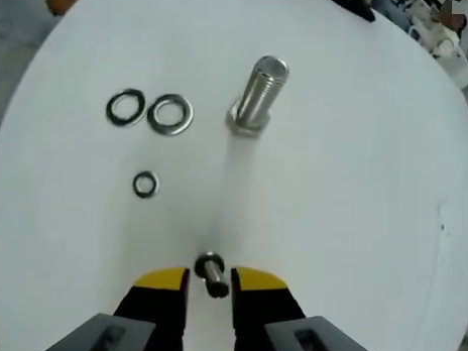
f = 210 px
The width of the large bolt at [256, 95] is 2 centimetres.
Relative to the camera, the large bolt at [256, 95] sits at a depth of 12 centimetres.
